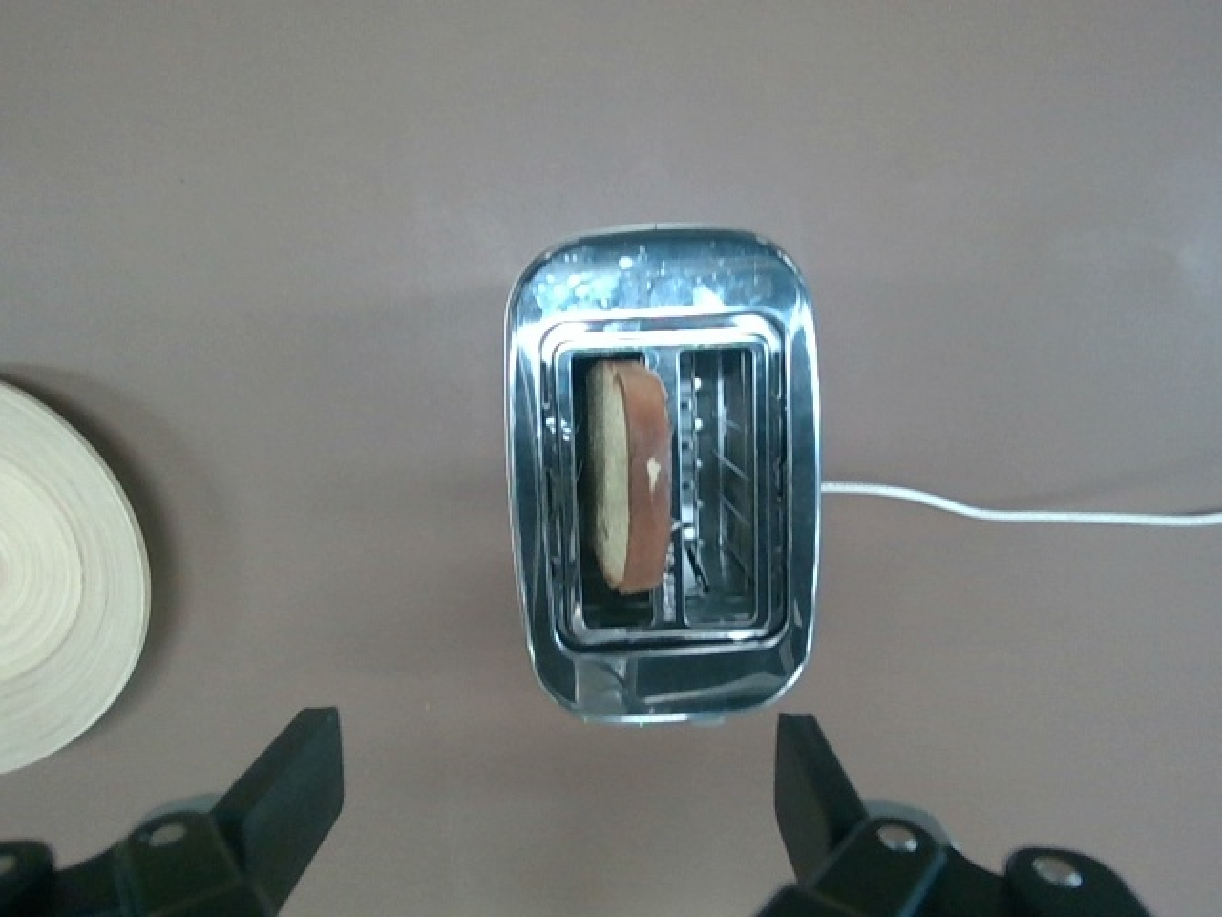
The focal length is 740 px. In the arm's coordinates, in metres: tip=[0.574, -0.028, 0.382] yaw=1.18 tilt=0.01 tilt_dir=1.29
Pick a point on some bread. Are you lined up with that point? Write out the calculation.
Bread: pixel (625, 396)
Going straight down, the gripper lands at: (586, 529)
Offset right in the picture ≈ 0.018 m
Offset up in the picture ≈ 0.070 m
Picture right, in the arm's axes = (cos(yaw), sin(yaw)) = (cos(1.18), sin(1.18)) = (0.381, 0.925)
Picture up, in the arm's axes = (-sin(yaw), cos(yaw)) = (-0.925, 0.381)
Move = offset right × picture right + offset up × picture up = 0.018 × (0.381, 0.925) + 0.070 × (-0.925, 0.381) = (-0.058, 0.043) m
Goal = tip + move = (0.574, -0.028) + (-0.058, 0.043) = (0.516, 0.015) m
Length of the move = √((-0.058)² + 0.043²) = 0.072 m
Lined up (within 0.02 m)? 0.072 ≥ 0.02, so no
